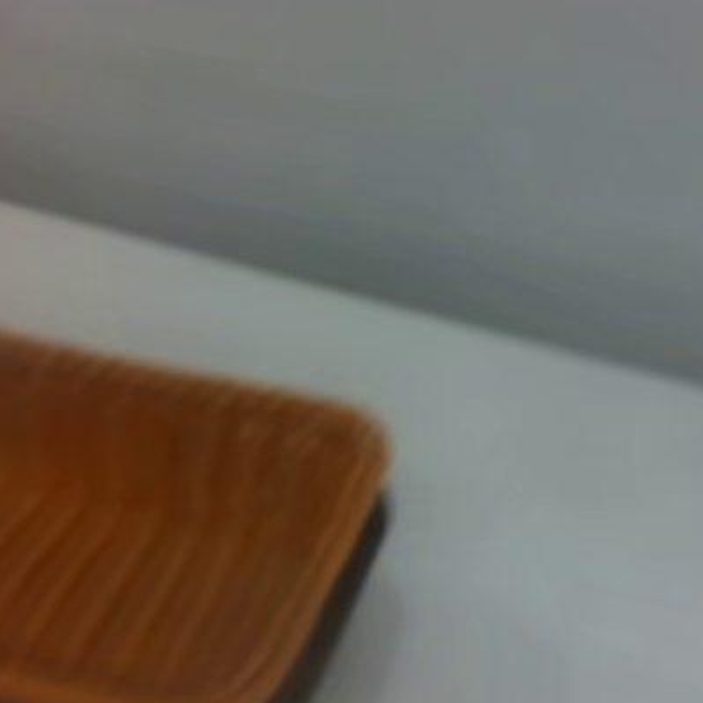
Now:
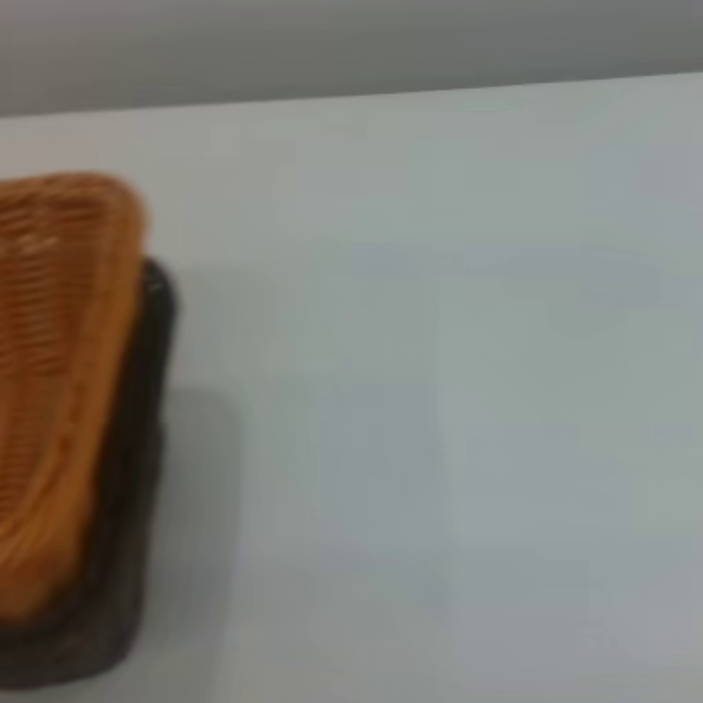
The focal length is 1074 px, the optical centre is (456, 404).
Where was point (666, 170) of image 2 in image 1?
out of view
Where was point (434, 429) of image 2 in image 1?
[552, 700]
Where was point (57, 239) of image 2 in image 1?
[312, 444]
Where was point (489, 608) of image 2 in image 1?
out of view
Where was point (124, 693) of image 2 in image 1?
out of view
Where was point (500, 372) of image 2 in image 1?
[626, 669]
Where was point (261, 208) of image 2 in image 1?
[473, 437]
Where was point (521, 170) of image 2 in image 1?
out of view
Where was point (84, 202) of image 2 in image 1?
[344, 427]
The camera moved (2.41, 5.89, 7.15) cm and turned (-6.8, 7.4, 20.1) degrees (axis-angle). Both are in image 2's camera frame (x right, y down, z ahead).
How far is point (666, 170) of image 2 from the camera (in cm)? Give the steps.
Same point in image 1: out of view, so can't triangulate
Depth ≈ 57.8 cm
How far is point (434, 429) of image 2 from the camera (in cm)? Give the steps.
Same point in image 1: (552, 700)
Lens distortion: small
Corrected for the turn = (552, 700) rotated by (6.8, -7.4, -20.1) degrees = (486, 542)
Disparity in y = 542 − 429 = 113 px
Pixels from centre = 542 − 404 = 138 px
Depth = (focal length × move down − pixels from centre × move ahead) ÷ disparity = (1074 × 5.89 − 138 × 7.15) ÷ 113 = (6325.86 − 986.7) ÷ 113 = 5339.16 ÷ 113 = 47.2 cm
